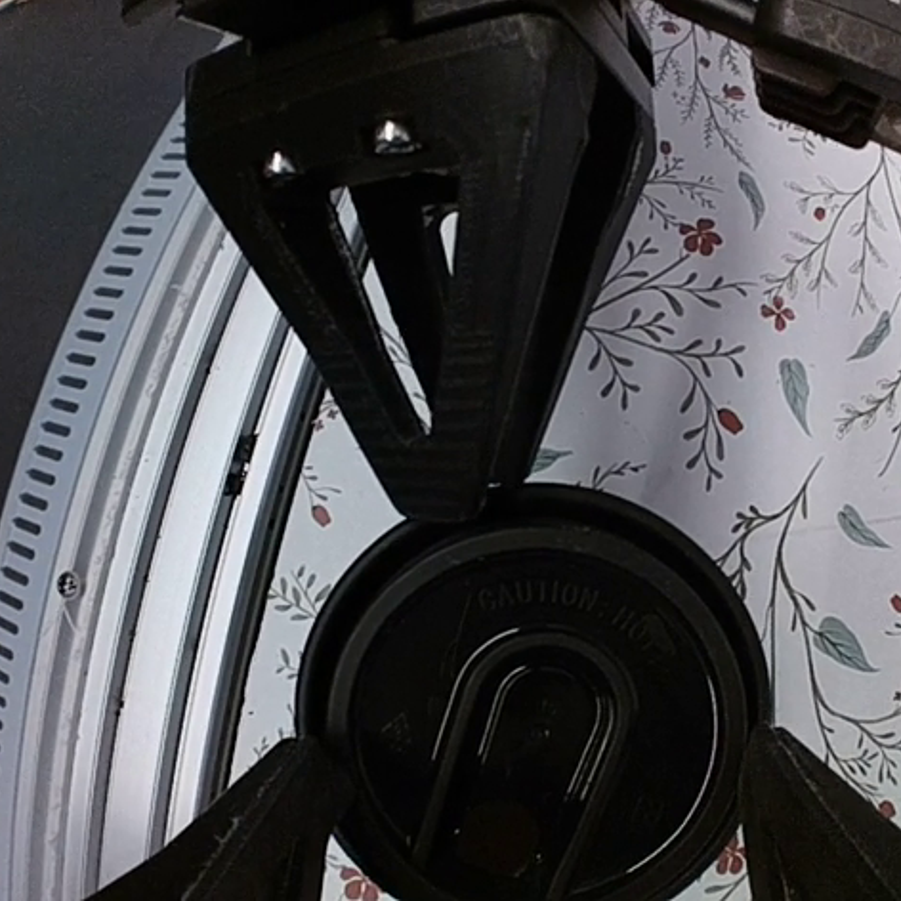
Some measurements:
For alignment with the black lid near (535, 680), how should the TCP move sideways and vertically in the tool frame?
right: 0.1 centimeters, then up: 0.4 centimeters
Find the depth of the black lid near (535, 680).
approximately 10.7 centimeters
